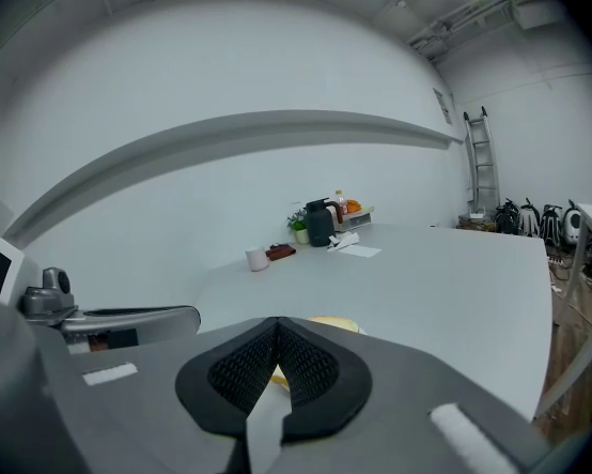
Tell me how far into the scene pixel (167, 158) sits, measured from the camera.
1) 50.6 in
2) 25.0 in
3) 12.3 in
2)
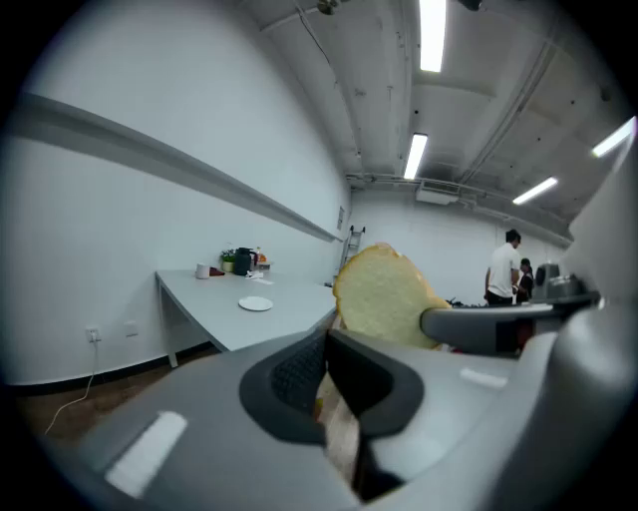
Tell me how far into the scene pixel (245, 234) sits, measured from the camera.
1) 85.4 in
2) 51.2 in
2)
